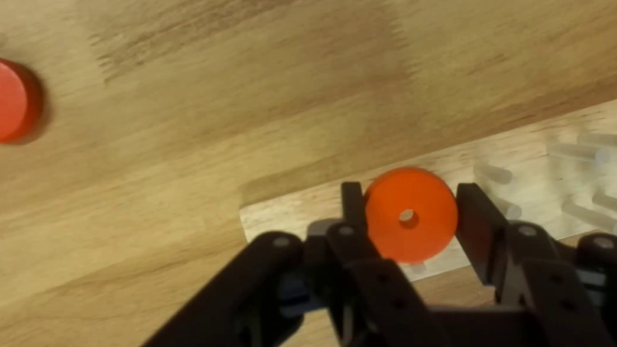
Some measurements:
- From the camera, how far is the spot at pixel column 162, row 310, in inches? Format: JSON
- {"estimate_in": 8.3}
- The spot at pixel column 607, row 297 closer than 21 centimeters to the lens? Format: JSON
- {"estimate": true}
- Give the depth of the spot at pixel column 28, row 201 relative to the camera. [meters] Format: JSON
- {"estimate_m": 0.208}
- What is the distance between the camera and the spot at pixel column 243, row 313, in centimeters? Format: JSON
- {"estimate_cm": 9.4}
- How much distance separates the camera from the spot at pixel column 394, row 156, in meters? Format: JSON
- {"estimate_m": 0.199}
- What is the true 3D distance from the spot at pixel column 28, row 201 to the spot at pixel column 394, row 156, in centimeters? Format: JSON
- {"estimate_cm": 17.1}
